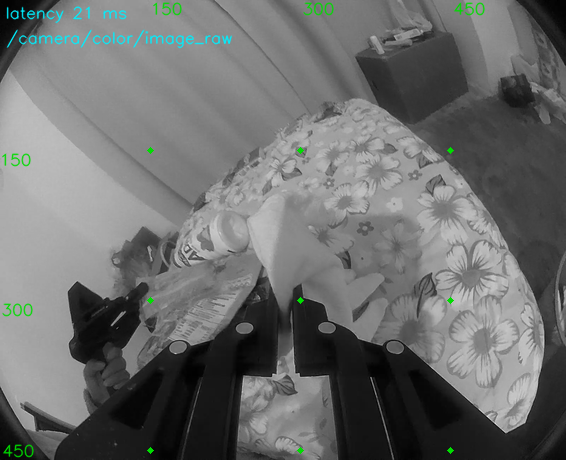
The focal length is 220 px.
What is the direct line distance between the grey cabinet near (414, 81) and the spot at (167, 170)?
132.9 cm

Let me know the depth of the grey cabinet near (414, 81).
68.7 cm

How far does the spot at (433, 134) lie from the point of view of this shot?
72.8 cm

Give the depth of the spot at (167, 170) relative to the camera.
103.0 cm

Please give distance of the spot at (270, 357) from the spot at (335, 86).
110.6 cm

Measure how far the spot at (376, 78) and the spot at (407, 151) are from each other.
99.8 cm

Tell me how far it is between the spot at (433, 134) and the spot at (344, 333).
101.3 cm

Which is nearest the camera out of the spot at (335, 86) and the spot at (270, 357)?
the spot at (270, 357)

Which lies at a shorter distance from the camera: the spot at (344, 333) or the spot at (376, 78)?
the spot at (344, 333)

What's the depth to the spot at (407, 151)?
19.2 cm

